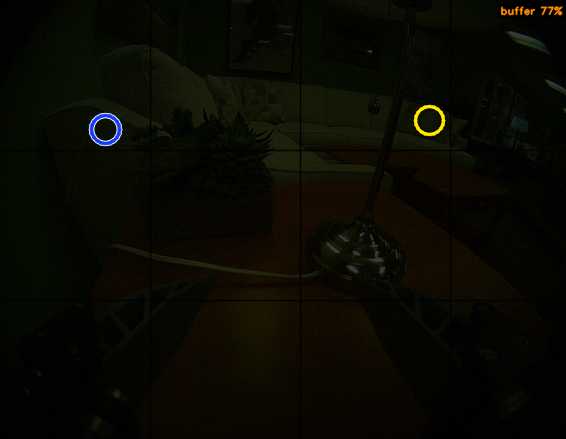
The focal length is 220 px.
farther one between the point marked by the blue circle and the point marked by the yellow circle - the point marked by the yellow circle
